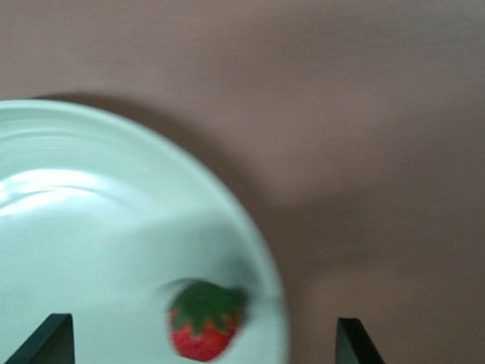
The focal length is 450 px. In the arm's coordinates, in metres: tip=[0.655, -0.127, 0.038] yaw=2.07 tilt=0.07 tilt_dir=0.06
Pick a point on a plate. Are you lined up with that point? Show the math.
Plate: pixel (1, 239)
Going straight down, the gripper lands at: (209, 324)
Offset right in the image ~ -0.094 m
Offset up in the image ~ 0.030 m
Image right, in the arm's axes = (cos(yaw), sin(yaw)) = (cos(2.07), sin(2.07)) = (-0.479, 0.878)
Image up, in the arm's axes = (-sin(yaw), cos(yaw)) = (-0.878, -0.479)
Move = offset right * image right + offset up * image up = -0.094 * (-0.479, 0.878) + 0.030 * (-0.878, -0.479) = (0.019, -0.097) m
Target = tip + move = (0.655, -0.127) + (0.019, -0.097) = (0.674, -0.224) m
Distance to move = sqrt(0.019**2 + (-0.097)**2) = 0.099 m
Lined up (within 0.02 m)? 0.099 >= 0.02, so no
